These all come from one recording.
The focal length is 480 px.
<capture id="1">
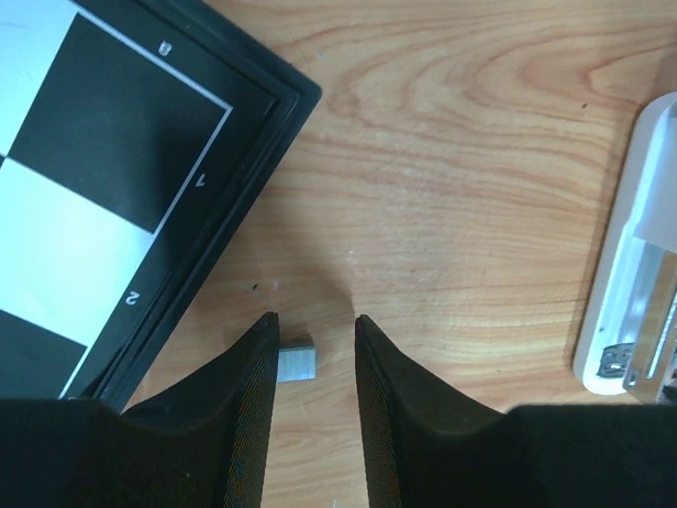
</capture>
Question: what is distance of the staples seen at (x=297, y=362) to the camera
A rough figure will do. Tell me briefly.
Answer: Roughly 153 mm.

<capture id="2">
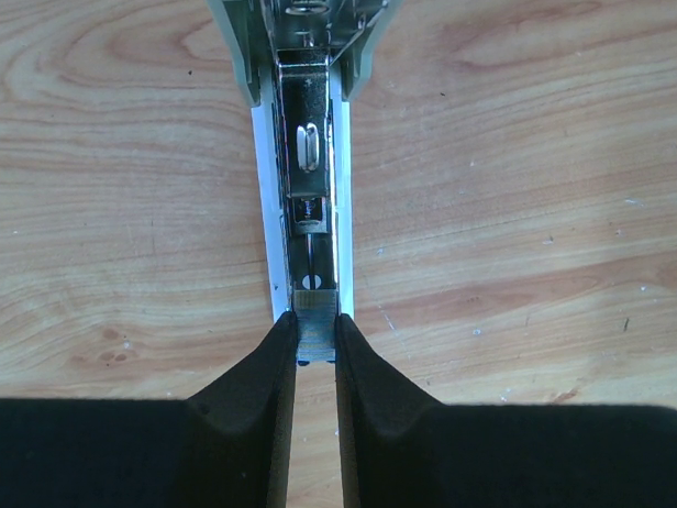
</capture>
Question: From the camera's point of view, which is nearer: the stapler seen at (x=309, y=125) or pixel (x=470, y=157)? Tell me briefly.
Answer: The closer one is the stapler seen at (x=309, y=125).

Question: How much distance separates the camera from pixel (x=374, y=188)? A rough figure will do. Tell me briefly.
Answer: Maybe 167 mm.

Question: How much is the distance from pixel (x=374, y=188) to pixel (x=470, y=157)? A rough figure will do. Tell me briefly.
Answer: Somewhere around 34 mm.

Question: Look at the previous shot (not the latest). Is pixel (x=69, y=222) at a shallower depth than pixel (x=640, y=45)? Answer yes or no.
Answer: Yes

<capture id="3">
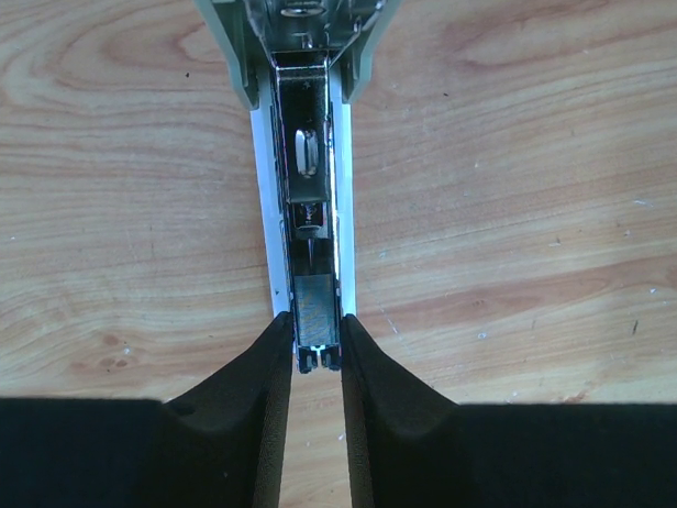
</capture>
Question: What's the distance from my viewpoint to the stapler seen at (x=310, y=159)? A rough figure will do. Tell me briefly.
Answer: Close to 126 mm.

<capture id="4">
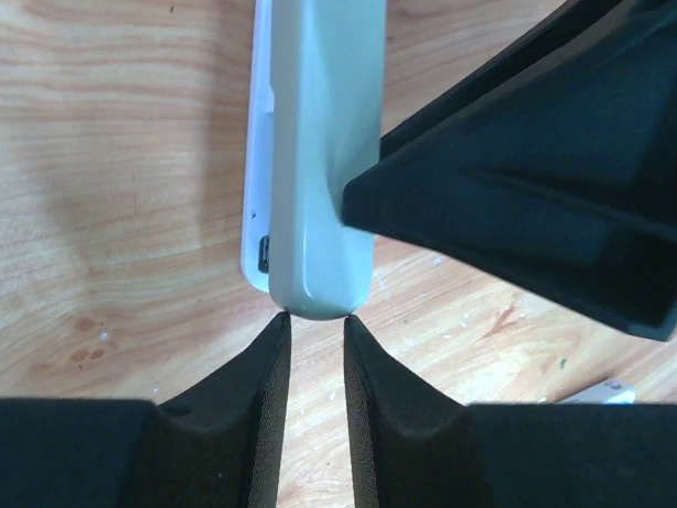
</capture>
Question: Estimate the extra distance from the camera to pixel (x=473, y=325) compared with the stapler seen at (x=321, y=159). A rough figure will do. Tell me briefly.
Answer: The gap is 111 mm.

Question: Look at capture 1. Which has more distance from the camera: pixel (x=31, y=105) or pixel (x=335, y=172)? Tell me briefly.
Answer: Pixel (x=335, y=172).

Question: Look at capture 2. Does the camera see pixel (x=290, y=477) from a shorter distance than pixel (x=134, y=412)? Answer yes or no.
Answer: No

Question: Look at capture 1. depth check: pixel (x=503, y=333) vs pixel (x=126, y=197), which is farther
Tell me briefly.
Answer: Pixel (x=503, y=333) is more distant.

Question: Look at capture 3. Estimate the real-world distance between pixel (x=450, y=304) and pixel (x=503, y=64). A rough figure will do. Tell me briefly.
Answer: Somewhere around 86 mm.

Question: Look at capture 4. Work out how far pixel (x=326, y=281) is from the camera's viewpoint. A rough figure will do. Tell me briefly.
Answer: The camera is 131 mm from pixel (x=326, y=281).

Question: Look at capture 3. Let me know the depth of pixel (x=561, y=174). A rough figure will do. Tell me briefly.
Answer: Estimated at 168 mm.

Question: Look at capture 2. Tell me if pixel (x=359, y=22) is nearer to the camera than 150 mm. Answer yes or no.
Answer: Yes

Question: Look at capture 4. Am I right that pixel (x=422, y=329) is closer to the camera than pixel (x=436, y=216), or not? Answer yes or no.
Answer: No

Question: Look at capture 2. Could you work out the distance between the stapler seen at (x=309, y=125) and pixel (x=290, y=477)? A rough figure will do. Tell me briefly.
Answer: Roughly 170 mm.

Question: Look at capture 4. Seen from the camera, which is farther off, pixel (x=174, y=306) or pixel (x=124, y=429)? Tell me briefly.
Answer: Pixel (x=174, y=306) is deeper.

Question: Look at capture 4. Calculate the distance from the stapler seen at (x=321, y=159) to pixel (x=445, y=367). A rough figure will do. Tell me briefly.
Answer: Roughly 148 mm.

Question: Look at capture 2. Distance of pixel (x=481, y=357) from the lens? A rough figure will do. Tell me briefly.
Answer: That's 202 mm.

